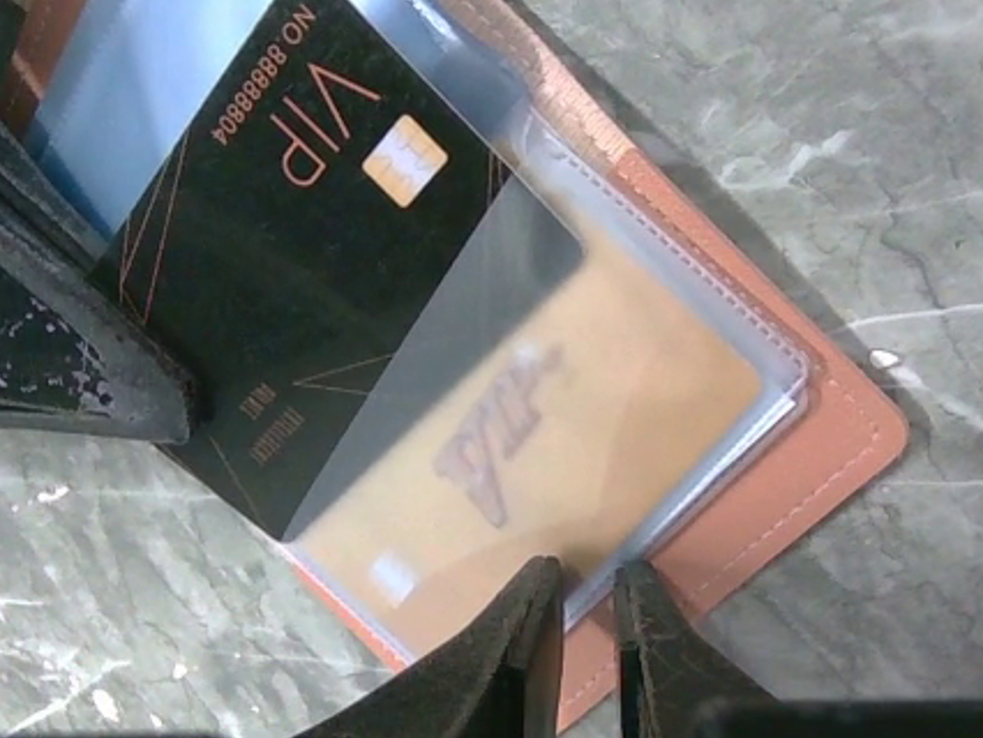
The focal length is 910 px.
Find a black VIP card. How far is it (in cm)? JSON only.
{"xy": [317, 204], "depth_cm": 13.8}
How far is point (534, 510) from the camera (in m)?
0.15
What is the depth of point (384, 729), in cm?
7.7
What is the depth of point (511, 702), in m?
0.10
